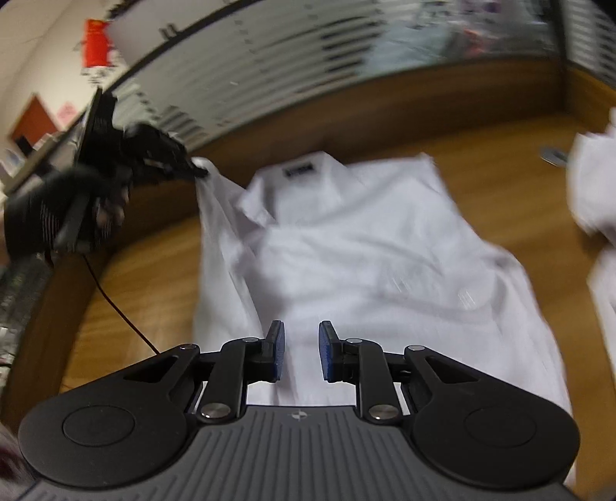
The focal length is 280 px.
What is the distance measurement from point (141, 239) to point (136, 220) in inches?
2.96

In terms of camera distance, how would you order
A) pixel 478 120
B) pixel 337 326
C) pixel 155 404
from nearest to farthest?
pixel 155 404 → pixel 337 326 → pixel 478 120

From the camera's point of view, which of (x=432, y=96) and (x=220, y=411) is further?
(x=432, y=96)

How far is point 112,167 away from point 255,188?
0.316 metres

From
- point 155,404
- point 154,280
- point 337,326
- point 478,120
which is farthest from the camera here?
point 154,280

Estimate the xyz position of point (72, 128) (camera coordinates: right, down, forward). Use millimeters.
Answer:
(-540, -305, 473)

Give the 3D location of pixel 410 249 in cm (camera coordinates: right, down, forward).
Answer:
(14.8, -0.8, 35.0)

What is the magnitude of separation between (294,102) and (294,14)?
17.1 cm

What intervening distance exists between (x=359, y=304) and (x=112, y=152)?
1.138ft

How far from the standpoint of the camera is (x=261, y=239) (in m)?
0.479

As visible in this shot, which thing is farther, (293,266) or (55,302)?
(55,302)

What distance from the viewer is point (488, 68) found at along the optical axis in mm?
352

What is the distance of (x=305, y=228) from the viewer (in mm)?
450

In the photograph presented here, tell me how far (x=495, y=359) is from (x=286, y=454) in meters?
0.274

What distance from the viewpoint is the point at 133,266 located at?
2.187 ft

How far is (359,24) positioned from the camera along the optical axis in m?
0.352

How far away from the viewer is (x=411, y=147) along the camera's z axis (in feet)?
1.634

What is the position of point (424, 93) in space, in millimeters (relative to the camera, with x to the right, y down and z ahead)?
(230, -290, 416)

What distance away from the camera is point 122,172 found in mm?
285

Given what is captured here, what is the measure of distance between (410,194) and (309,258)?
190 millimetres

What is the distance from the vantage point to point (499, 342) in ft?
0.759

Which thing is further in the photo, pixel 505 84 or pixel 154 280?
pixel 154 280

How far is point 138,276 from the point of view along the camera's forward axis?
24.53 inches
